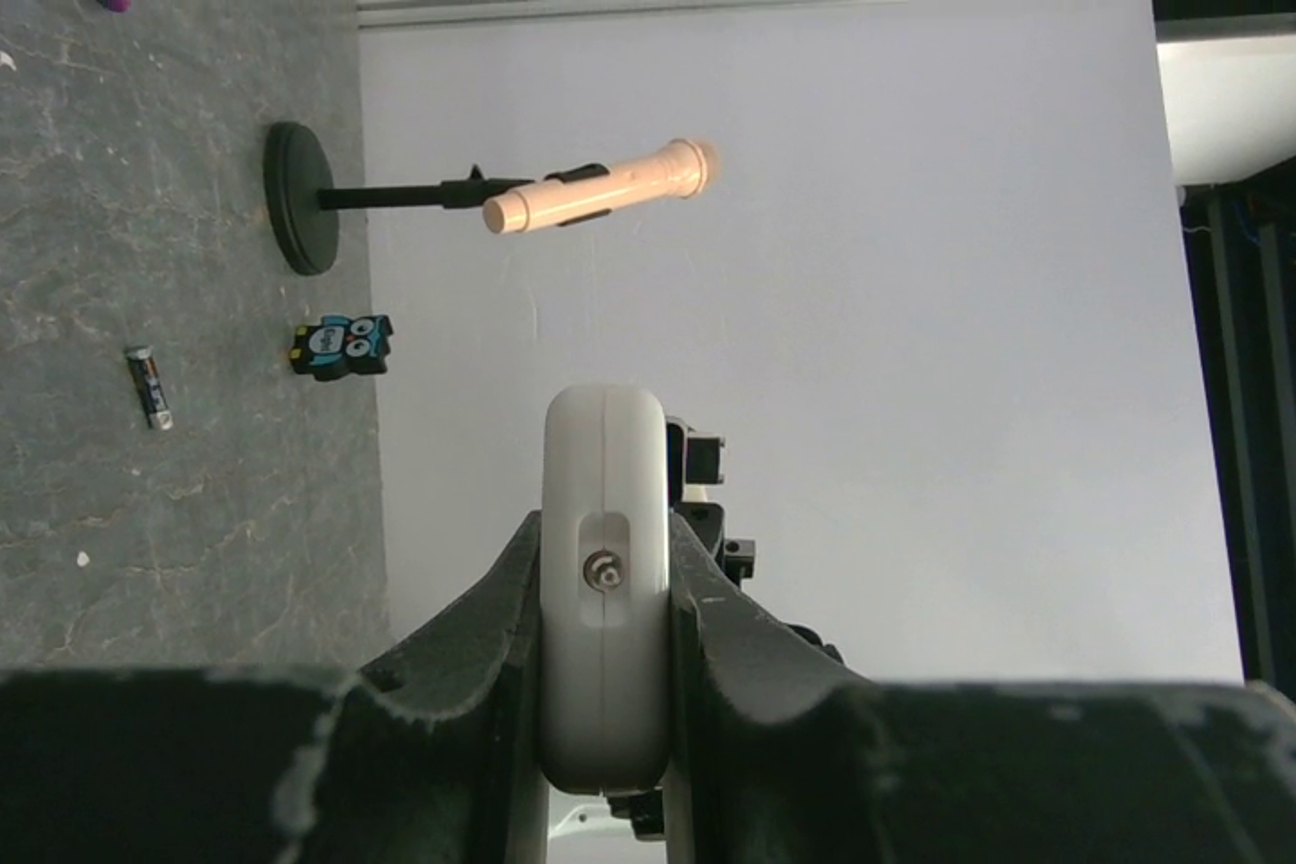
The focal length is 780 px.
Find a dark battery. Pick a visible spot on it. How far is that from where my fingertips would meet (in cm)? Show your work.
Where the fingertips would meet: pixel (607, 535), depth ≈ 14.9 cm
Dark battery: pixel (143, 364), depth ≈ 37.3 cm
Ahead = object depth - fingertip depth = 37.3 - 14.9 = 22.4 cm
Right of the fingertips ≈ -22.9 cm
Down from the fingertips ≈ -5.3 cm
Total distance = √(ahead² + right² + down²) = √(22.4² + (-22.9)² + (-5.3)²) = 32.5 cm
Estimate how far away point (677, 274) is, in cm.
87.7
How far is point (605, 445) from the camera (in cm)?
11.2
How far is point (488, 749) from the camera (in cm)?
7.3
